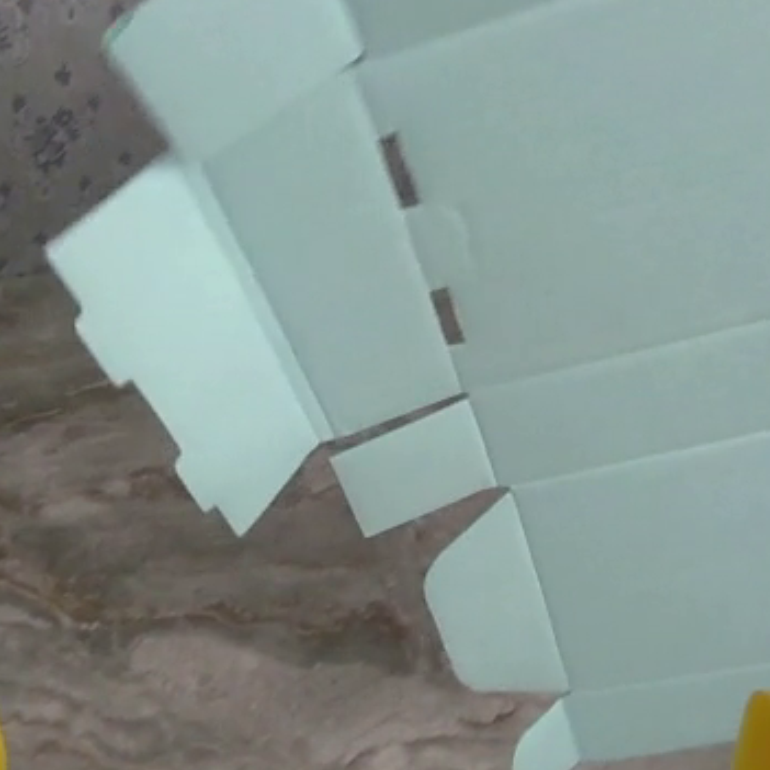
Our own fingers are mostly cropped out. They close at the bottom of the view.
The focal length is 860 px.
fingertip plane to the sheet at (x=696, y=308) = 15.0 cm
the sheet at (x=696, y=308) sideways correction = right 8.8 cm
